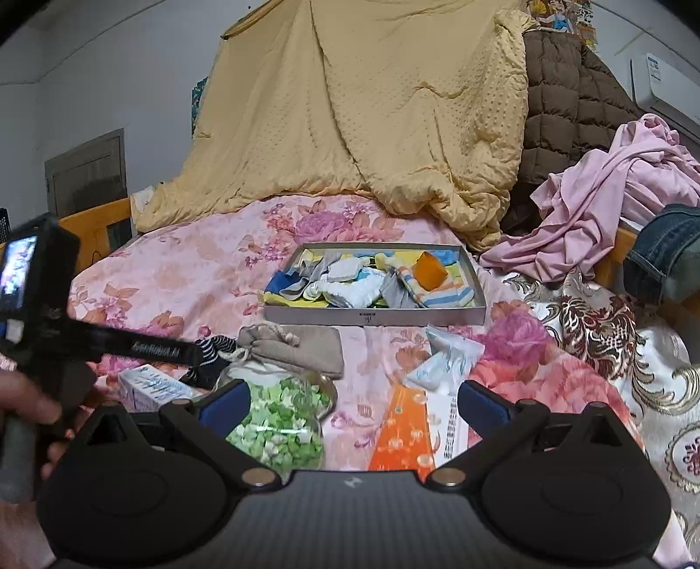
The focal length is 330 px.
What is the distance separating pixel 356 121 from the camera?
0.896 m

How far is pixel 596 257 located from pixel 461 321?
10.93 inches

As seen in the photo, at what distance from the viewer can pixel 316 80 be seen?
93.0cm

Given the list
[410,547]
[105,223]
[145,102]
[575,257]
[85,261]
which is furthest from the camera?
[145,102]

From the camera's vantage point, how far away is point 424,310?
488 mm

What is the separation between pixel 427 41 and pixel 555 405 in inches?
47.63

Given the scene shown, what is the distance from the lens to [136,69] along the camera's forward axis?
107.4cm

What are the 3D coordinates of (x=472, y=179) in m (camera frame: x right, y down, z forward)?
(0.286, -0.302, 0.712)

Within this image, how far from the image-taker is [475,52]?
2.545 ft

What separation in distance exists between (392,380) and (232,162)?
93.0 cm

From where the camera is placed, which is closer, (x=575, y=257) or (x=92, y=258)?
(x=575, y=257)

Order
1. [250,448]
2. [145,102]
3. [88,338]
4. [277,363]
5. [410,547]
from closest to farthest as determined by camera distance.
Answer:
[410,547], [88,338], [250,448], [277,363], [145,102]

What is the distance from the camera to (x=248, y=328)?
15.78 inches

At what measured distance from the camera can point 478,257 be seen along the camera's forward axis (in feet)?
2.570

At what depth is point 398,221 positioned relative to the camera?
2.536 feet

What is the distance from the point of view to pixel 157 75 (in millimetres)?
1096

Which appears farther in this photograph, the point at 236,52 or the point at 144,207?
the point at 236,52

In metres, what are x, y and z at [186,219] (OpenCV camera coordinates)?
(-0.471, -0.236, 0.800)

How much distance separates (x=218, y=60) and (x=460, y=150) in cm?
108.7

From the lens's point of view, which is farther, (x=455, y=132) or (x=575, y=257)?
(x=455, y=132)

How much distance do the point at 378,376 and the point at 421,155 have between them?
72.7cm

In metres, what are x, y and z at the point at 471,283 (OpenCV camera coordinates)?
(0.217, -0.038, 0.577)

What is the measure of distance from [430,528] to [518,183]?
0.853 meters
